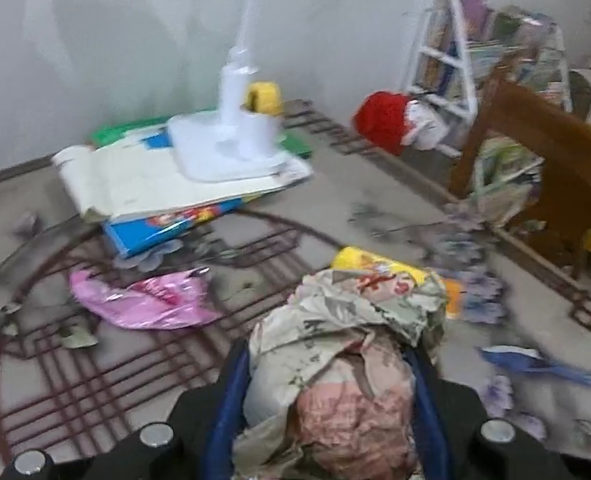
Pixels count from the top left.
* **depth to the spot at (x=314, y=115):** 82.8 cm.
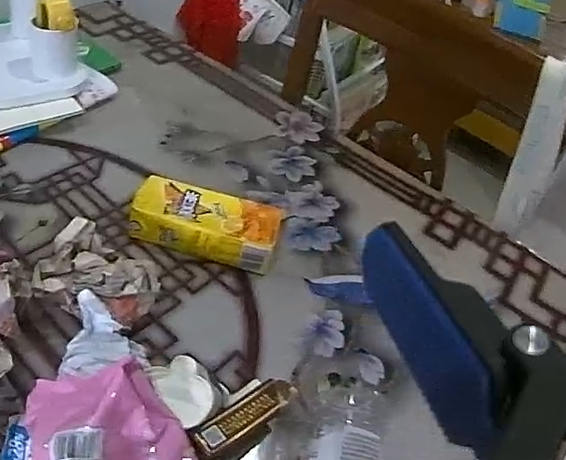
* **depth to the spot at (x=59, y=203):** 49.6 cm.
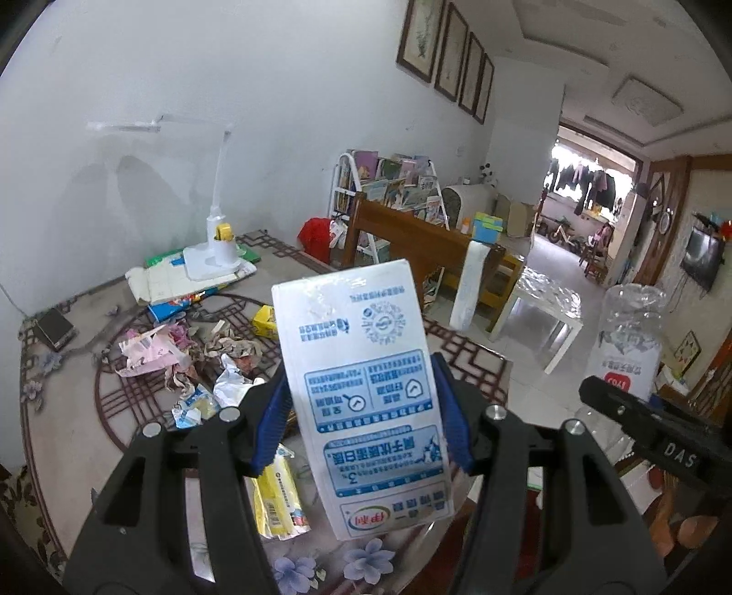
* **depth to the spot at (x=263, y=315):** 51.5 cm.
